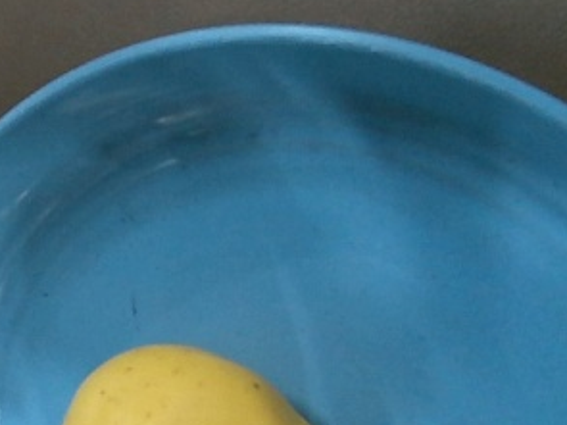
> Work out whether point x=83, y=164 or point x=221, y=49 is the more distant one.
point x=83, y=164
> What's the range from the camera to point x=300, y=241, in meters? Just the number.
0.148
> I want the one farther from the camera, point x=508, y=89 or point x=312, y=352.
point x=312, y=352
